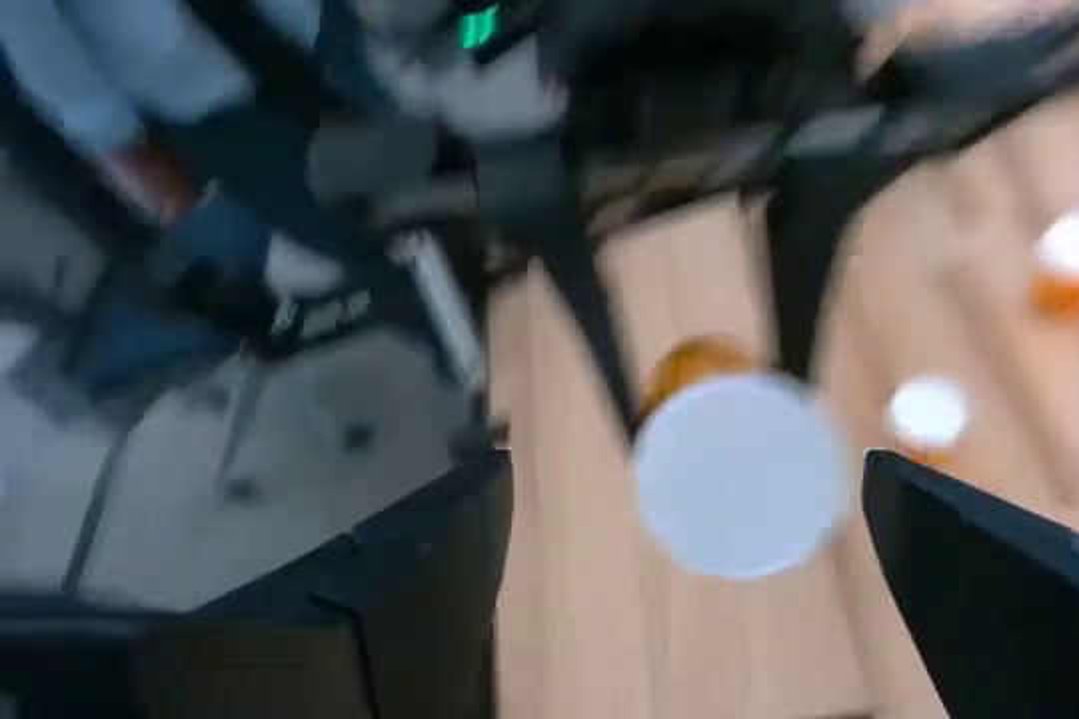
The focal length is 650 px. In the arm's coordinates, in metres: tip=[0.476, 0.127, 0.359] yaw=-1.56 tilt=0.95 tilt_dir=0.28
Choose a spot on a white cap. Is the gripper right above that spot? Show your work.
White cap: pixel (740, 474)
Where the gripper would land: (746, 535)
Error right in the image ≈ 0.001 m
Error up in the image ≈ 0.011 m
Image right, in the arm's axes = (cos(yaw), sin(yaw)) = (cos(-1.56), sin(-1.56)) = (0.011, -1.000)
Image up, in the arm's axes = (-sin(yaw), cos(yaw)) = (1.000, 0.011)
Move = error right × image right + error up × image up = 0.001 × (0.011, -1.000) + 0.011 × (1.000, 0.011) = (0.011, -0.001) m
New position = tip + move = (0.476, 0.127) + (0.011, -0.001) = (0.487, 0.126) m
Length of the move = √(0.011² + (-0.001)²) = 0.011 m
Lined up (within 0.02 m)? 0.011 < 0.02, so yes
